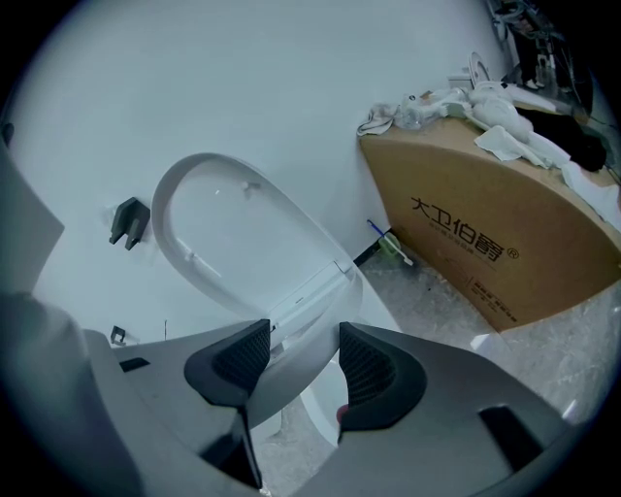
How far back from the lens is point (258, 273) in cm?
42.1 cm
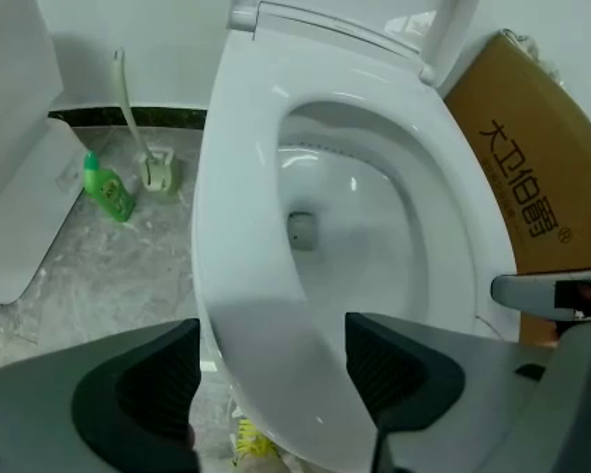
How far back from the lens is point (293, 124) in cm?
29.3 cm
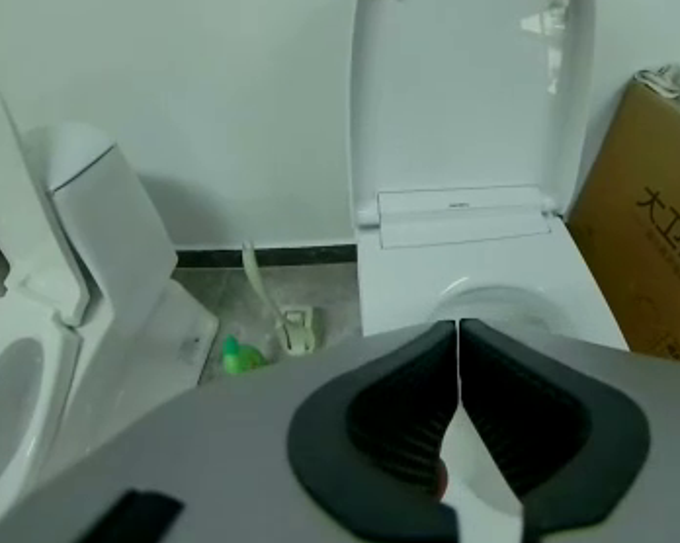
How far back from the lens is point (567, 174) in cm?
37.7 cm
